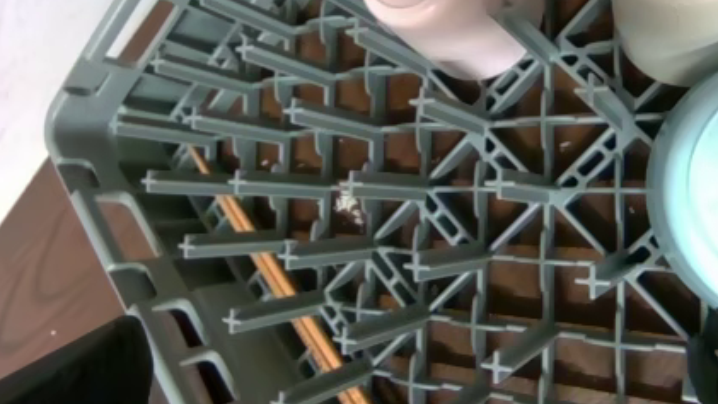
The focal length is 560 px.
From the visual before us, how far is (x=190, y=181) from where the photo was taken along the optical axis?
381 mm

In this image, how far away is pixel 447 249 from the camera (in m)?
0.29

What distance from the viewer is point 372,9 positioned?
0.810ft

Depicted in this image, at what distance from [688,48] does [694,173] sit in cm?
5.8

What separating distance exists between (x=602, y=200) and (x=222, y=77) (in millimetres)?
271

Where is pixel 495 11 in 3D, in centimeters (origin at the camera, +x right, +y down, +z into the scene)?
(6.2, -8.7, 24.2)

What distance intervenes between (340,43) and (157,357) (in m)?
0.22

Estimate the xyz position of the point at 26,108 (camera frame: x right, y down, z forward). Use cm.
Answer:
(-30.3, -8.7, 53.2)

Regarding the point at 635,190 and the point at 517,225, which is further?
the point at 517,225

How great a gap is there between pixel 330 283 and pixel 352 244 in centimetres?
3.7

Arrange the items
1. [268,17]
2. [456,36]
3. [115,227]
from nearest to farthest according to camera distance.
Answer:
[456,36] → [268,17] → [115,227]

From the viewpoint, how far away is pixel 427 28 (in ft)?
0.79

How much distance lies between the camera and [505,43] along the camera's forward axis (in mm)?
270

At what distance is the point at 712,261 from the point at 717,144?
41 millimetres

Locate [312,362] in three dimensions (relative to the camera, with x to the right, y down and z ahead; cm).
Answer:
(-2.9, 10.5, 37.9)

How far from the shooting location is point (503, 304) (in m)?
0.31

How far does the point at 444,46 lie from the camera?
261 millimetres

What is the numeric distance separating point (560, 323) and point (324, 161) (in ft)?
0.59

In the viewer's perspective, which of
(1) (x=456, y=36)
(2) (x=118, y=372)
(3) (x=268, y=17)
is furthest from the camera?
(3) (x=268, y=17)

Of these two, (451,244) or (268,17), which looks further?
(268,17)

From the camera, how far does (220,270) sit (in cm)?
41.3

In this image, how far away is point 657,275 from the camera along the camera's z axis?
263 millimetres

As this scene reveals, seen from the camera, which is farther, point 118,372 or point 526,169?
point 526,169
